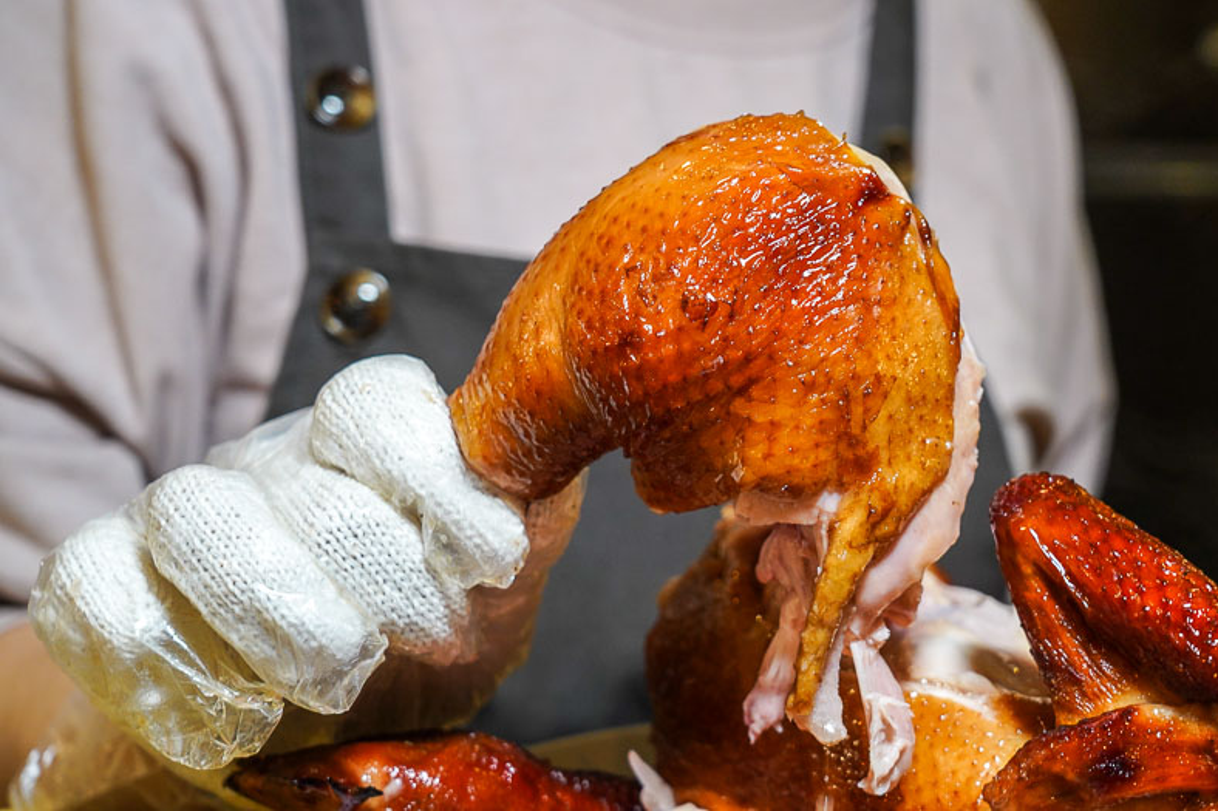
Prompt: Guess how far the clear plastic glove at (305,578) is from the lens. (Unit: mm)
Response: Estimated at 463 mm.

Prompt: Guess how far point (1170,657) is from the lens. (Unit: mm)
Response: Estimated at 478 mm.

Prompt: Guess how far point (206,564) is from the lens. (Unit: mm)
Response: Estimated at 461 mm.

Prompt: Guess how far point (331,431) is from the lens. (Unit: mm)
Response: Estimated at 473 mm.

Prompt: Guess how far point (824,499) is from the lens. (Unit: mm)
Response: Estimated at 466 mm.

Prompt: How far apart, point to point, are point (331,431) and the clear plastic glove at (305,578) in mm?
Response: My estimate is 34 mm.

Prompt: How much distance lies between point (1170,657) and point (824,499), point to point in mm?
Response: 89 mm

